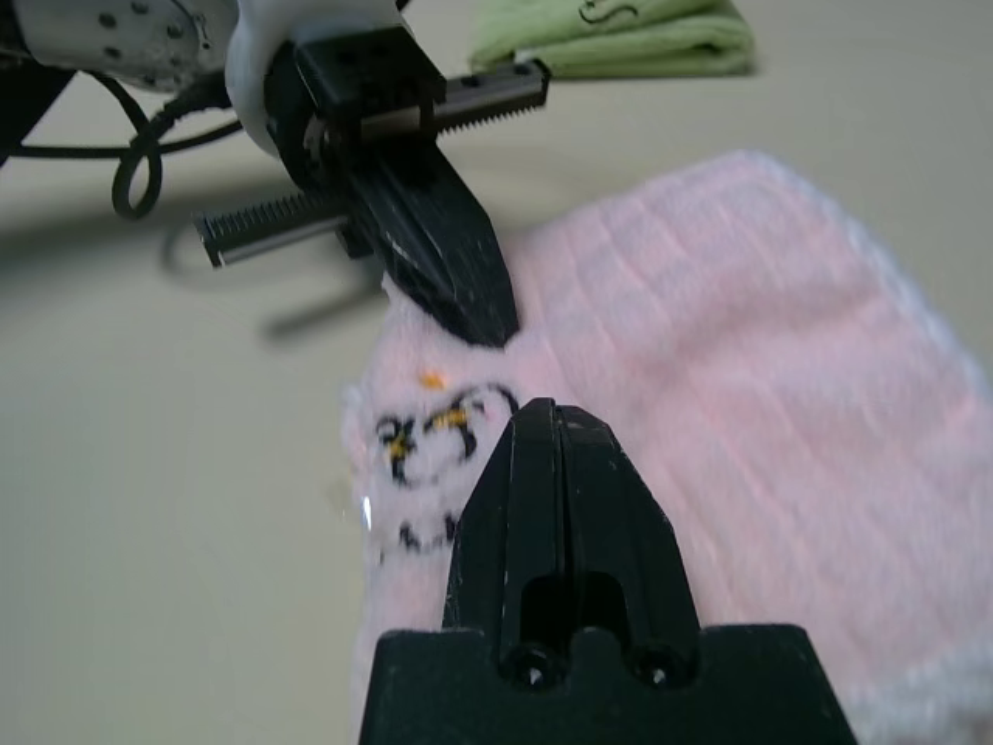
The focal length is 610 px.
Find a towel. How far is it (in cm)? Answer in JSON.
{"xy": [581, 38], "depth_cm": 36.4}
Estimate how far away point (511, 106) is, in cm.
20.8
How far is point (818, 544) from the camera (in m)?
0.10
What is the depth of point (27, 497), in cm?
16.6
